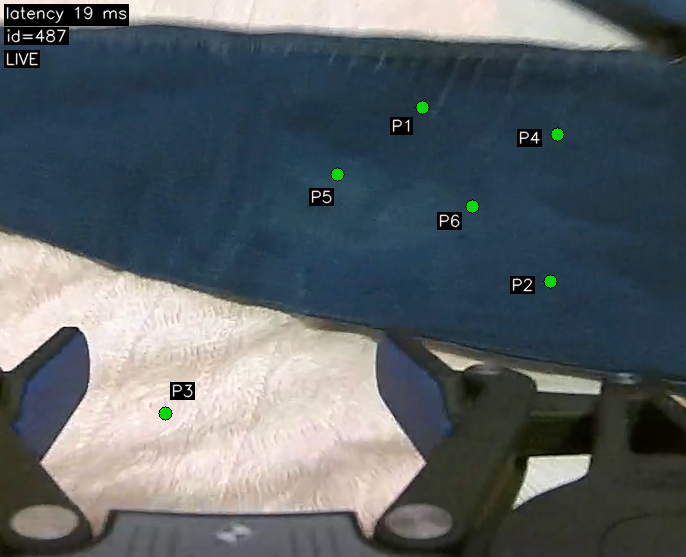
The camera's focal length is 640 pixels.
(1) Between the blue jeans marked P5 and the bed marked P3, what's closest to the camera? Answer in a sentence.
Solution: Of the blue jeans marked P5 and the bed marked P3, the lower depth value goes to the bed.
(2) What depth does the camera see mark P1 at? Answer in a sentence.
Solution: From where the picture was taken, mark P1 is about 38.5 cm away.
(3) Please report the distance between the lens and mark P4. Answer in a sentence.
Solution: From the viewpoint of this photo, mark P4 is 39.1 cm away.
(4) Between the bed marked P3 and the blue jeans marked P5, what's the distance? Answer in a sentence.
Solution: The direct distance between the bed marked P3 and the blue jeans marked P5 works out to 15.9 cm.
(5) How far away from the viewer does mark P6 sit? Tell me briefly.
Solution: Measured from the camera, mark P6 is 36.7 cm away.
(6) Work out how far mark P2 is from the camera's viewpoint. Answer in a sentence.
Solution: In camera coordinates, mark P2 has a depth of 35.8 cm.
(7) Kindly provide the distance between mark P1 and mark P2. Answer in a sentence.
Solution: Between mark P1 and mark P2, the distance is 13.0 cm.
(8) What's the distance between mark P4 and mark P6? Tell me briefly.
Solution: Mark P4 and mark P6 are 8.4 cm apart.
